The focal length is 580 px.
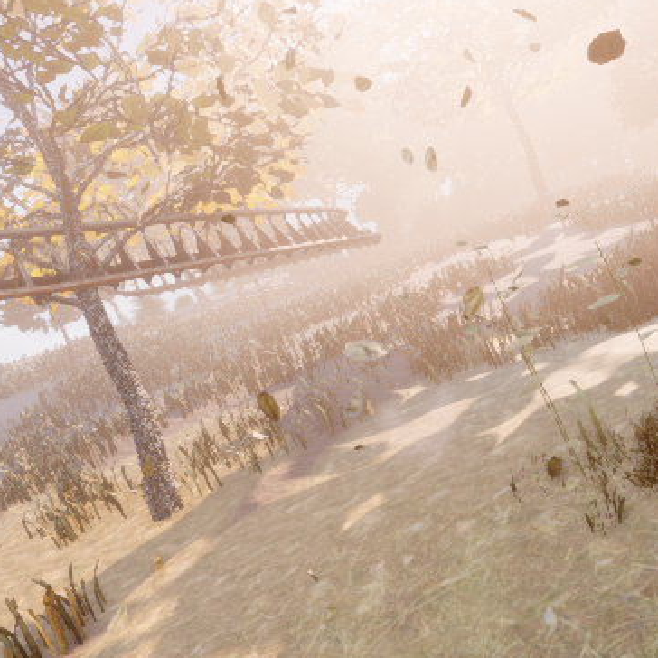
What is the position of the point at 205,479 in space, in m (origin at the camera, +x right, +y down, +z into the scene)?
(-3.34, 4.26, 17.67)

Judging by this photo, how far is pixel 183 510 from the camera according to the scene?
16.1m

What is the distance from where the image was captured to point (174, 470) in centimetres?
1812

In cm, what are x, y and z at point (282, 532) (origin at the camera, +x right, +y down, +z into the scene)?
(-73, 370, 1114)

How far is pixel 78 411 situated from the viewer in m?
37.6

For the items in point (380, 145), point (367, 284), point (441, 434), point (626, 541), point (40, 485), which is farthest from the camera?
point (380, 145)

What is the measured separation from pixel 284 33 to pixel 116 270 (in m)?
8.34

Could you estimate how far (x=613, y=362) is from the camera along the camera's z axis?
1092cm

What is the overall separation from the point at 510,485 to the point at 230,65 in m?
12.9

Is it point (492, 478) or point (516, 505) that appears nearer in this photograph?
point (516, 505)

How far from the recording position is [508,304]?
21929 millimetres

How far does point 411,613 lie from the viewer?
6.02 m

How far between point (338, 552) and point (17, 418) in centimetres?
3818

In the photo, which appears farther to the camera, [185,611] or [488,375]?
[488,375]

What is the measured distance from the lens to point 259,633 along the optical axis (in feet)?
24.4

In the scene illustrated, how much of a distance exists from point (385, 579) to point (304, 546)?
9.54 ft

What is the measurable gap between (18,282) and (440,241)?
3699 cm

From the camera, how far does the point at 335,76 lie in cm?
1561

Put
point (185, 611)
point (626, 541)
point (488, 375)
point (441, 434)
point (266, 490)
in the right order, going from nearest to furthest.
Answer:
point (626, 541), point (185, 611), point (441, 434), point (266, 490), point (488, 375)

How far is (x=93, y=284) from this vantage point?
648 inches

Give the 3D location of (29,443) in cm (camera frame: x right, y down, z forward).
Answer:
(-1428, 550, 3174)

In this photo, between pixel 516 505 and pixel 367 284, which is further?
pixel 367 284

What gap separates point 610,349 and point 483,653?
9038 mm
